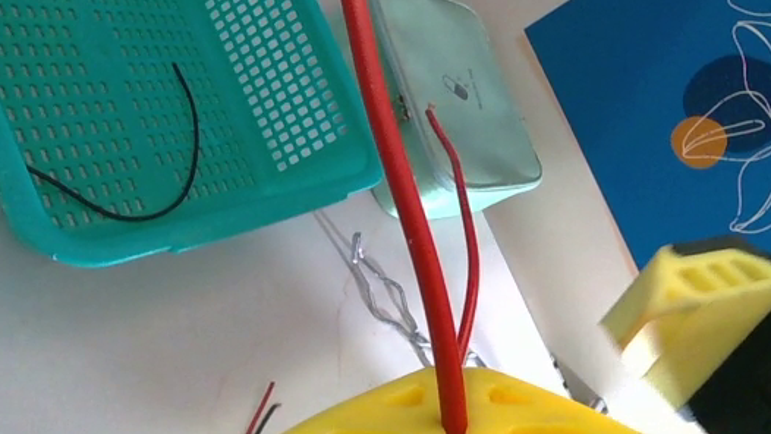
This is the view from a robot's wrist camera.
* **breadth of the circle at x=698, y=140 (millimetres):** 59
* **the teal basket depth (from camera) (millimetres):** 428
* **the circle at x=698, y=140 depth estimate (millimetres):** 671
